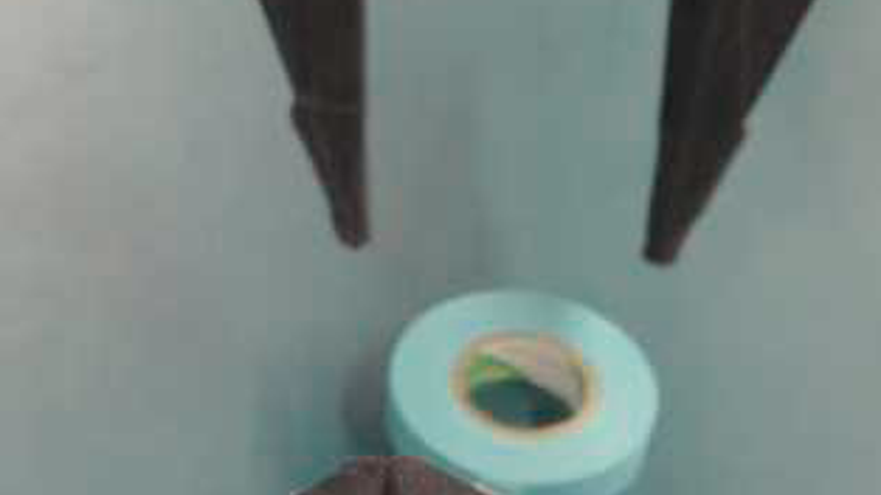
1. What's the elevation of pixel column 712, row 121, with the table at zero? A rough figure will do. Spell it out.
Ninety-three millimetres
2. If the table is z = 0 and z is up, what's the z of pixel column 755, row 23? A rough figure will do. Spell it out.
One hundred nine millimetres
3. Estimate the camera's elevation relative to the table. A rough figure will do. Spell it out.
Two hundred sixty-eight millimetres
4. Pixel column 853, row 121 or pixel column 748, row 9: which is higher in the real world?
Pixel column 748, row 9
